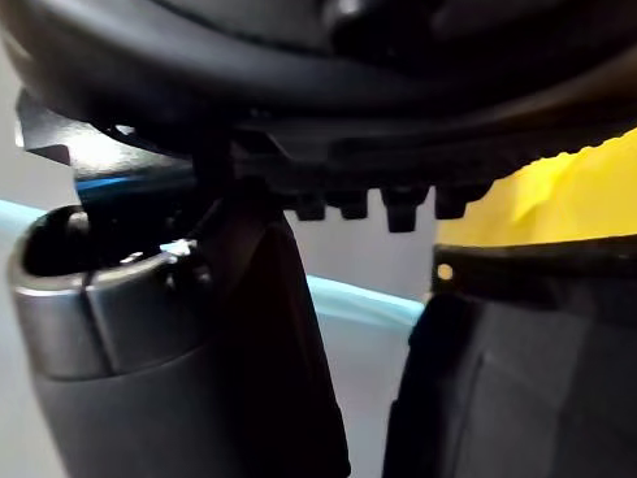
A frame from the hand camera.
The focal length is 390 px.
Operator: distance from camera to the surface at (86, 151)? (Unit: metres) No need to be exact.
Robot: 0.07 m.
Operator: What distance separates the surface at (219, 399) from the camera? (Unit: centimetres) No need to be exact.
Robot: 6 cm.
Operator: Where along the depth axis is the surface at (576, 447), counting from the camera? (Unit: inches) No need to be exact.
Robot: 3 in.
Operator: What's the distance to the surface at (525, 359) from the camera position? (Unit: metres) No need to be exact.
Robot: 0.12 m.
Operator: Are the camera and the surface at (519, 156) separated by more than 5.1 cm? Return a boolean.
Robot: True
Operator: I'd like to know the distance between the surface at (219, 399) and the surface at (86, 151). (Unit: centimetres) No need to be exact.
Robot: 5 cm.
